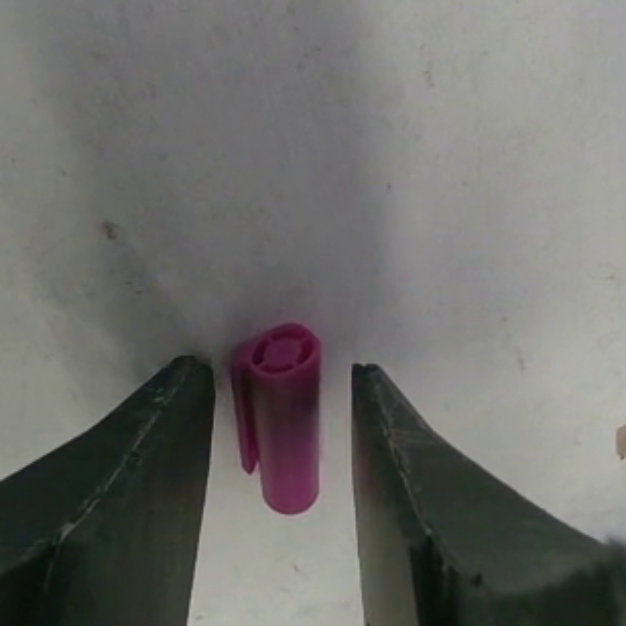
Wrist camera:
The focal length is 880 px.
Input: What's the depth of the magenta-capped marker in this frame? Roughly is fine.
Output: 14 centimeters
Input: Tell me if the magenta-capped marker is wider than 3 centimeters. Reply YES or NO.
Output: NO
